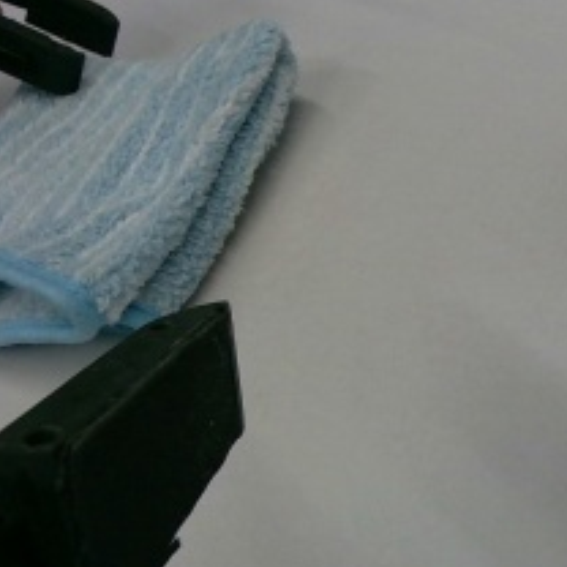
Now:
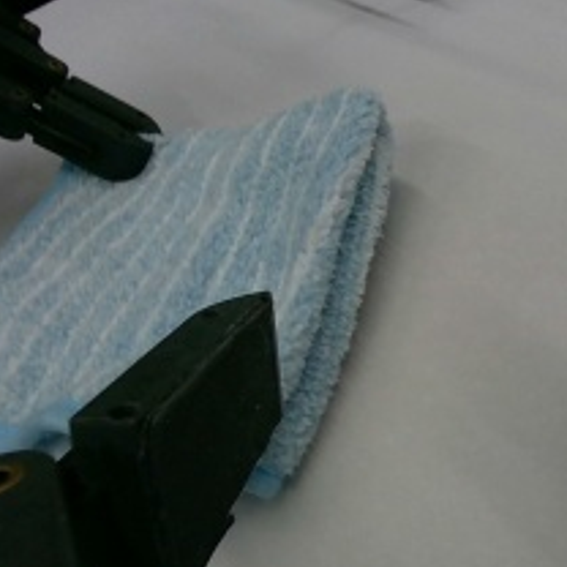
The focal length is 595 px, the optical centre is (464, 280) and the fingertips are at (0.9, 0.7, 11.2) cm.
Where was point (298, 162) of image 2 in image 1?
[208, 78]
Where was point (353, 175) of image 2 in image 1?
[248, 88]
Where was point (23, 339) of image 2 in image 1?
out of view
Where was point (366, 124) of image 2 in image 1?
[266, 48]
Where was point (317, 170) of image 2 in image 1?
[219, 82]
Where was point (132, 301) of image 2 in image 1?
[56, 190]
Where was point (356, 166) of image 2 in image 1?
[252, 81]
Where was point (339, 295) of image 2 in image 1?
[225, 183]
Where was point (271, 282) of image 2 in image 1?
[171, 172]
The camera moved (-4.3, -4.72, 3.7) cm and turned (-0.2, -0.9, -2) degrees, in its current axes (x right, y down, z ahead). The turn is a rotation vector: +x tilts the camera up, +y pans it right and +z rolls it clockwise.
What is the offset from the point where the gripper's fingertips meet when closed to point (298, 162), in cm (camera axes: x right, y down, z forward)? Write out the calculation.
Same point in image 1: (208, 78)
Lens distortion: small
With the camera's turn undone = (208, 78) rotated by (0.2, 0.9, 2) degrees = (226, 68)
Parallax in y = 68 - 162 = -94 px
Pixels from centre = 68 - 280 = -212 px
Depth = (focal length * move down - pixels from centre * move ahead) / parallax = (595 * (-4.72) - (-212) * 3.7) / (-94) = (-2808.4 - (-784.4)) / (-94) = -2024 / (-94) = 21.5 cm
Right of the camera = (x - centre x) * depth / focal length = (298 - 464) * 21.5 / 595 = -6.0 cm
Down from the camera = (y - centre y) * depth / focal length = (162 - 280) * 21.5 / 595 = -4.3 cm
Offset = (right, down, depth) - fingertips = (-6.0, -4.3, 21.5) - (0.9, 0.7, 11.2) = (-6.9, -5.0, 10.3) cm
Is that point where the fingertips would close? no
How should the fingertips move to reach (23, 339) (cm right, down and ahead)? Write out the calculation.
Same point in image 1: out of view, so can't triangulate
Depth ≈ 18.8 cm
Right of the camera ≈ -14.1 cm
Down from the camera ≈ 1.9 cm
Offset = (right, down, depth) - fingertips = (-14.1, 1.9, 18.8) - (0.9, 0.7, 11.2) = (-15.0, 1.2, 7.6) cm
Is that point where the fingertips would close? no
